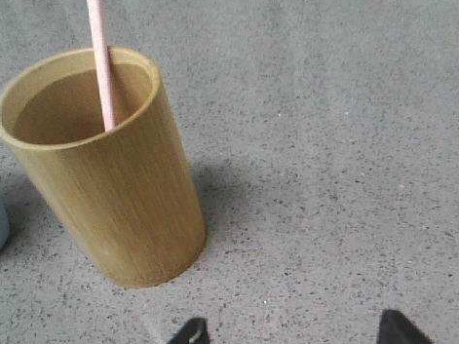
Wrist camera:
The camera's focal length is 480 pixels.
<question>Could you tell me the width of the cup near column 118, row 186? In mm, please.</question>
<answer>Roughly 79 millimetres.</answer>
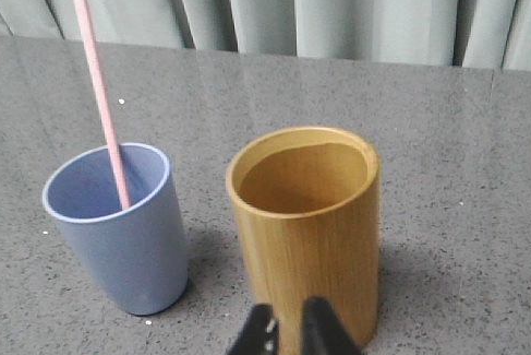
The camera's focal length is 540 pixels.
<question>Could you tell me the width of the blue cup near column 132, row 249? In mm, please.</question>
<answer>Roughly 71 millimetres.</answer>
